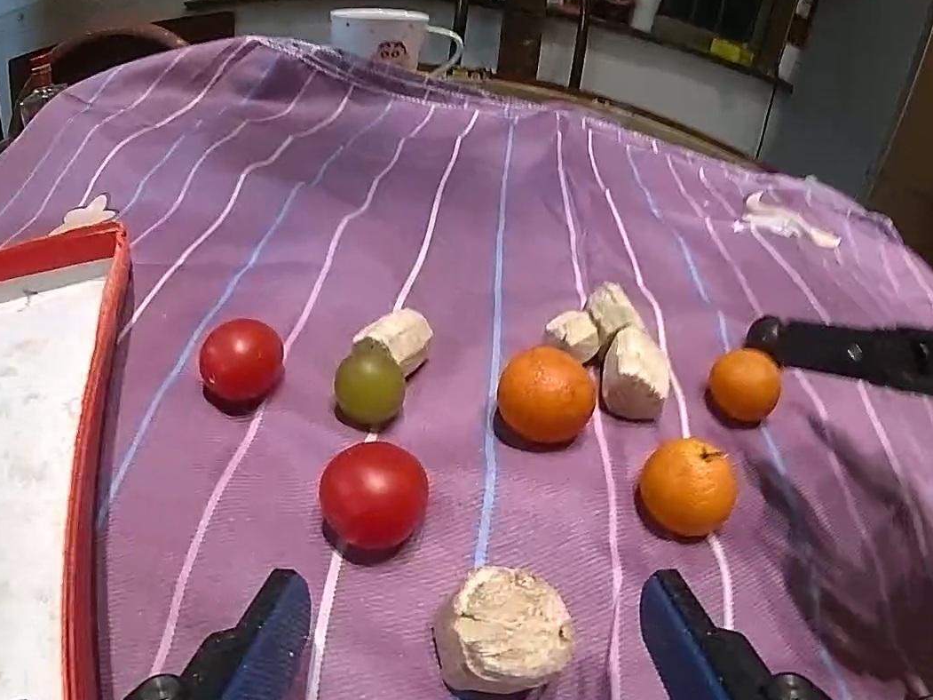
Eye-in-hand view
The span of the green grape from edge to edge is 3 centimetres.
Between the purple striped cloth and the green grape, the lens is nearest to the green grape.
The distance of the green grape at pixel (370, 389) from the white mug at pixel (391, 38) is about 44 centimetres.
